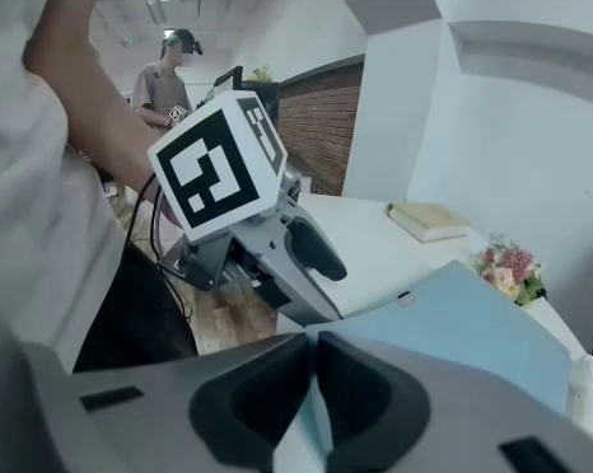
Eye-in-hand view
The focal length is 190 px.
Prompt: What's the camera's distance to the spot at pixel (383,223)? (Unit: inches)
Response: 19.1

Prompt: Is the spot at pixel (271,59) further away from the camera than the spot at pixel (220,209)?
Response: Yes.

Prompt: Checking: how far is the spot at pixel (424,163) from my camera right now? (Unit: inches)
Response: 24.5

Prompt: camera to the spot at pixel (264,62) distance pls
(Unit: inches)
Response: 71.3

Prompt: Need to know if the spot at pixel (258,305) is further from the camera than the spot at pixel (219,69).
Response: No.

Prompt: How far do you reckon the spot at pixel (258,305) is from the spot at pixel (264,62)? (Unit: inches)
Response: 101.6

